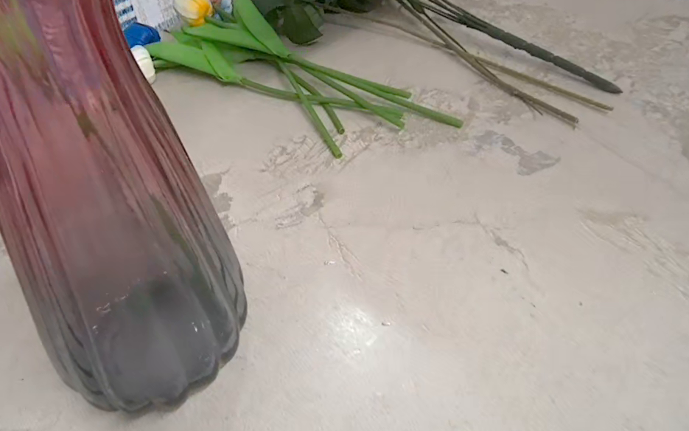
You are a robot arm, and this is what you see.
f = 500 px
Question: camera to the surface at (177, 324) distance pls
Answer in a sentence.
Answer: In this image, the depth of the surface at (177, 324) is roughly 21.7 centimeters.

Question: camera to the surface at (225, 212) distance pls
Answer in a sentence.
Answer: In this image, the depth of the surface at (225, 212) is roughly 34.6 centimeters.

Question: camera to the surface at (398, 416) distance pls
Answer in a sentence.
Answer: In this image, the depth of the surface at (398, 416) is roughly 23.9 centimeters.

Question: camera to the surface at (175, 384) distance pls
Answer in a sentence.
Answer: In this image, the depth of the surface at (175, 384) is roughly 23.0 centimeters.

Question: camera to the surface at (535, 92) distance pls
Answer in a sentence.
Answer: In this image, the depth of the surface at (535, 92) is roughly 43.1 centimeters.

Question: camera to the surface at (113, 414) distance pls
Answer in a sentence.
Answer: In this image, the depth of the surface at (113, 414) is roughly 24.2 centimeters.

